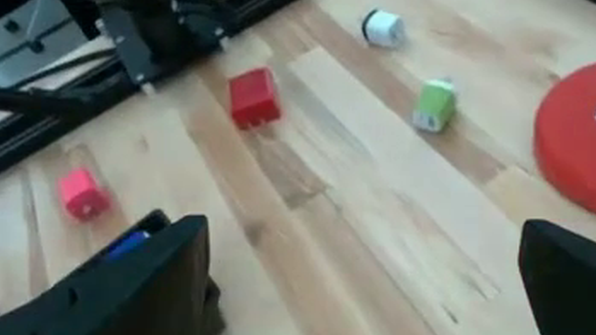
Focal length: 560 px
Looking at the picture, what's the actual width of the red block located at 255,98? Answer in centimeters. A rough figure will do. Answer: 5
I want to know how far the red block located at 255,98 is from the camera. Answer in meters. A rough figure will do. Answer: 0.55
